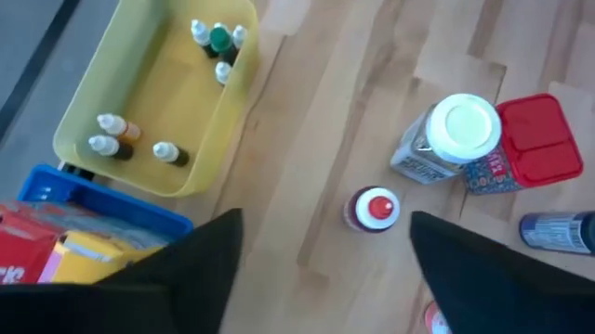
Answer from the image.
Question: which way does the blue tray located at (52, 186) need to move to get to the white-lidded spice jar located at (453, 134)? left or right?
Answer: right

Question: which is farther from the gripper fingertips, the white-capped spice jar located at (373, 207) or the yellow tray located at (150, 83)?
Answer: the yellow tray

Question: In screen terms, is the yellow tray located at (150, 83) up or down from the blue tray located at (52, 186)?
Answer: up

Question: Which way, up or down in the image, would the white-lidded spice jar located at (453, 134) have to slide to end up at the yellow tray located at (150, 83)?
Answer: up

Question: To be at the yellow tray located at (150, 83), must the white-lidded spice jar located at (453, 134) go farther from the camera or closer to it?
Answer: farther

